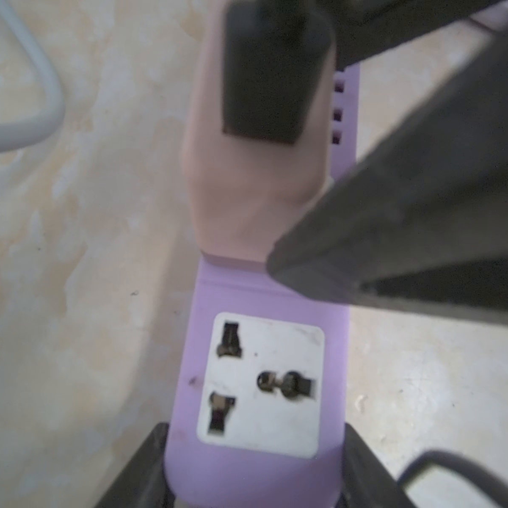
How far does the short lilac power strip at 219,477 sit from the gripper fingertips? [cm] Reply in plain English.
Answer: The distance from the fingertips to the short lilac power strip at 219,477 is 2.7 centimeters.
